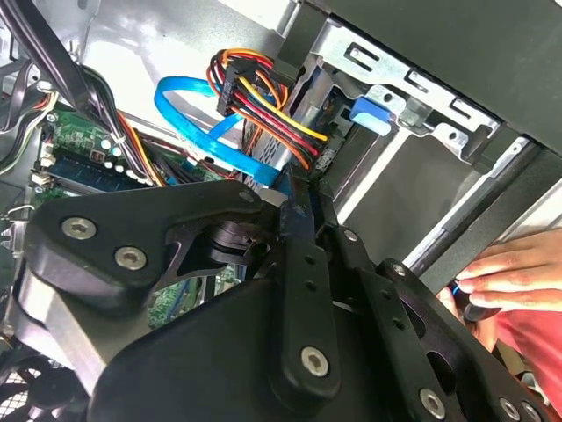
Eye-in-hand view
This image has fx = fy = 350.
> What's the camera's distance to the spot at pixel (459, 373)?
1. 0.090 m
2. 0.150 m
1. 0.090 m
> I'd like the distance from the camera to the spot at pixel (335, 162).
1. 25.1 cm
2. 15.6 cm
2. 15.6 cm
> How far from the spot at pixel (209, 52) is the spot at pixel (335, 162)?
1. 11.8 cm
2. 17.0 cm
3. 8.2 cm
2. 17.0 cm
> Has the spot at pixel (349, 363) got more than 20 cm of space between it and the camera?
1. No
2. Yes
1. No
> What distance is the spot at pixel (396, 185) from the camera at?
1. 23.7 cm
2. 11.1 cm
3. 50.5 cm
1. 23.7 cm
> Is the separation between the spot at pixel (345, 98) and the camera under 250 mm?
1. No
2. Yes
2. Yes
